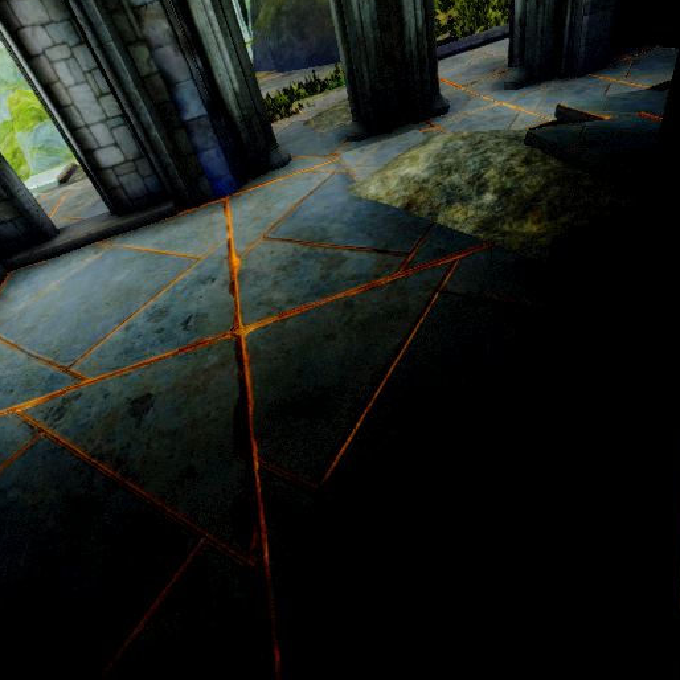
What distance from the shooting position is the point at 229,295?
350cm

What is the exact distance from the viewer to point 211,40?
4478 mm

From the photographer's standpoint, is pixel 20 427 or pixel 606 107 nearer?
pixel 20 427

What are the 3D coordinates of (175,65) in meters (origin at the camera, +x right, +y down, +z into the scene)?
(-1.69, -2.81, 4.33)

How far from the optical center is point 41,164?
10.7 m

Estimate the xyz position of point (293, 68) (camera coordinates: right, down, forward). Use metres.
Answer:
(-1.45, -8.33, 13.00)

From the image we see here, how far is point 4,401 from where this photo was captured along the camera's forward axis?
3143 millimetres

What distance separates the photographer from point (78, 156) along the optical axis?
4690 mm

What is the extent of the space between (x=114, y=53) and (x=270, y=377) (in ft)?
12.4

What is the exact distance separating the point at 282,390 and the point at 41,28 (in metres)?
4.30

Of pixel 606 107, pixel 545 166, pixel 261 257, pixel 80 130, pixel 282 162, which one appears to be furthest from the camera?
pixel 282 162

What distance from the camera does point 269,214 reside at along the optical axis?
449 centimetres

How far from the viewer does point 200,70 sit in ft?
14.8

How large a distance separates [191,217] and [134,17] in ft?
6.18

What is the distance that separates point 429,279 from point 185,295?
2075mm

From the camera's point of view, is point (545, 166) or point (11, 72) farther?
point (11, 72)

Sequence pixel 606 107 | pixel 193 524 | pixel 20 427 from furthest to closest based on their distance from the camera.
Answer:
pixel 606 107 > pixel 20 427 > pixel 193 524

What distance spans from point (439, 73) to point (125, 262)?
5869 mm

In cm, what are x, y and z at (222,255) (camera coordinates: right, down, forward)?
(-112, -81, 405)

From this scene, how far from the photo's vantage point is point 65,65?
4171 mm

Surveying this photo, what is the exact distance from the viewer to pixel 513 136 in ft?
12.5

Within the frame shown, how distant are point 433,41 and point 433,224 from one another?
10.0 ft

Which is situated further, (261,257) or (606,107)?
(606,107)
